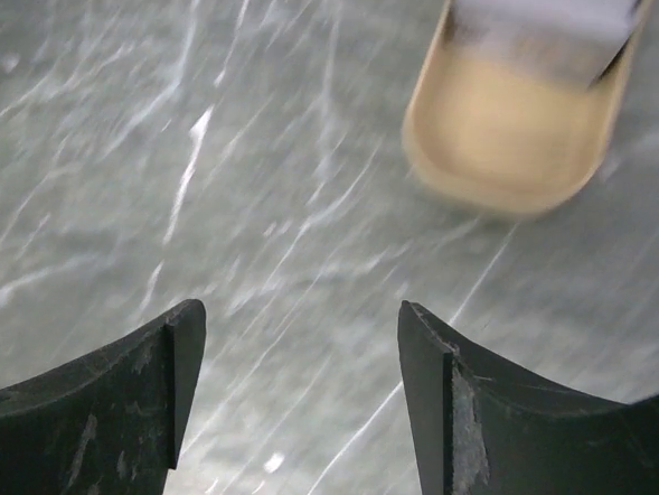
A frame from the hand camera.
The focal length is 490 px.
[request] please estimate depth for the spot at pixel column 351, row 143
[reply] Approximately 31.8 centimetres
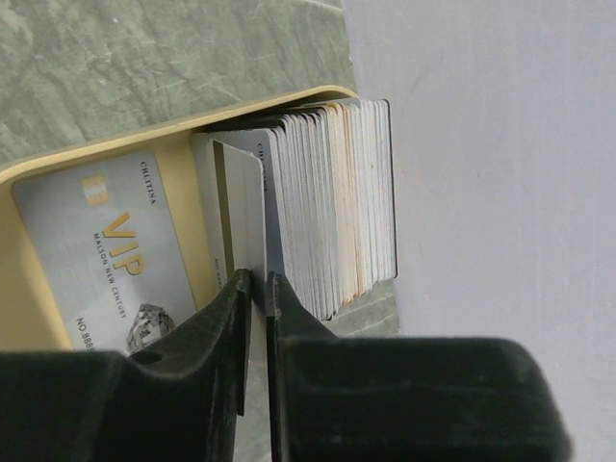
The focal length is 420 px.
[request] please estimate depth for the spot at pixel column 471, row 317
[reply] Approximately 28.7 centimetres
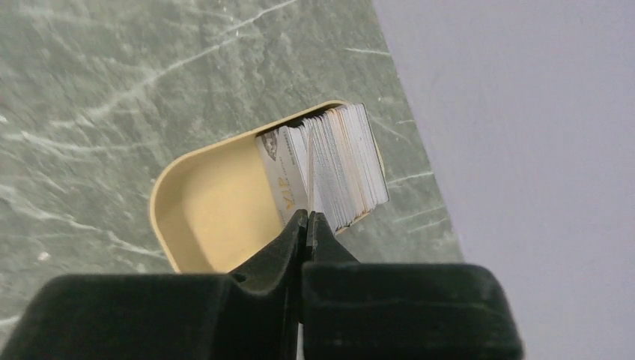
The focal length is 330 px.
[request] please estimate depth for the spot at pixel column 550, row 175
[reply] Approximately 30.2 centimetres
